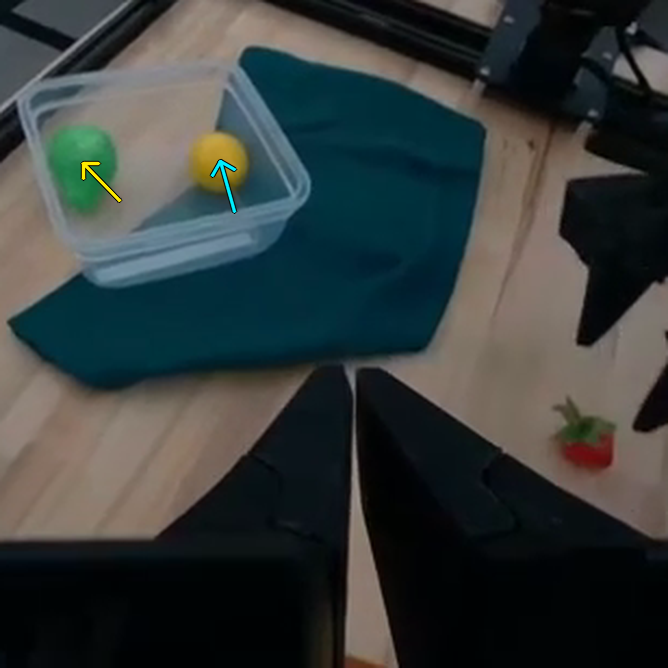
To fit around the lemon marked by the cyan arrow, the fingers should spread 4.4cm.
